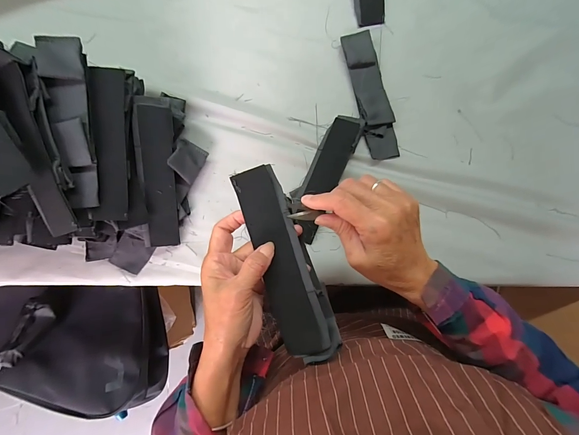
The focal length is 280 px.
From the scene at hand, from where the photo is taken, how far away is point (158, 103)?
1.285ft

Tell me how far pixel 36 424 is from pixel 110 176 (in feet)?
4.486

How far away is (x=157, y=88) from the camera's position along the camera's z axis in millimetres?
440

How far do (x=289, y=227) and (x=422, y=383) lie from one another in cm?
16.8

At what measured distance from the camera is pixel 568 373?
24.2 centimetres

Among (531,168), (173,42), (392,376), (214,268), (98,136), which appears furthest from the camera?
(173,42)

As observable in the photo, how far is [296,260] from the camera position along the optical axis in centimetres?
27.4

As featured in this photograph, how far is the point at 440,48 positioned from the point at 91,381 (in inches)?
38.98

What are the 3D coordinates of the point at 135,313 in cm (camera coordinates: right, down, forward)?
(-39.9, 25.1, 75.3)

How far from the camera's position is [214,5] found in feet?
1.593

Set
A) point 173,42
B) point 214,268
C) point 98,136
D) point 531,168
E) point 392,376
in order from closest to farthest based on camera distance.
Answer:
point 392,376 → point 214,268 → point 98,136 → point 531,168 → point 173,42

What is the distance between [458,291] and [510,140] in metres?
0.294

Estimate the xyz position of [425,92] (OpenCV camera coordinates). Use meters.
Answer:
(0.208, -0.190, 0.429)

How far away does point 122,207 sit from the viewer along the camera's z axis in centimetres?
36.4

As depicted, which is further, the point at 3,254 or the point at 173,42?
the point at 173,42

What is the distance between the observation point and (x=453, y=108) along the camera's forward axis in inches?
16.67

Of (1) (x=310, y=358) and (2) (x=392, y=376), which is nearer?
(2) (x=392, y=376)

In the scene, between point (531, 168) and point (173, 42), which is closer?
point (531, 168)

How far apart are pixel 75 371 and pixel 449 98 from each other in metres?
0.970

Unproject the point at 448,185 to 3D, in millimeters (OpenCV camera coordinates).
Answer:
(234, -47, 408)

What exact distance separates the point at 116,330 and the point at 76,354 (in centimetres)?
9.9

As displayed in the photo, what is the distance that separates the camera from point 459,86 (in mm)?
424

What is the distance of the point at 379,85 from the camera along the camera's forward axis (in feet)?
1.417
